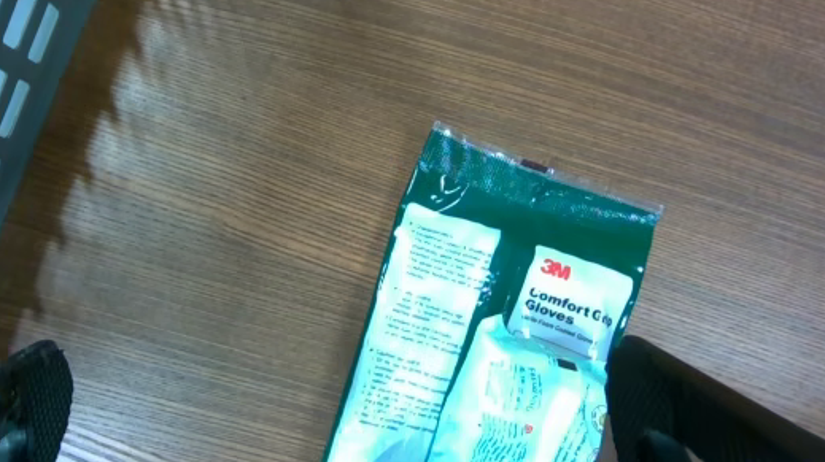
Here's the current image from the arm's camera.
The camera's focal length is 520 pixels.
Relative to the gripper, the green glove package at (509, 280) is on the right.
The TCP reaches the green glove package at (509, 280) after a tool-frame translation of 8.9 cm to the right, 9.1 cm down and 15.1 cm forward.
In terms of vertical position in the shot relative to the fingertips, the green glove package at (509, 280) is further up.
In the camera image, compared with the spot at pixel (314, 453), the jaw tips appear higher.
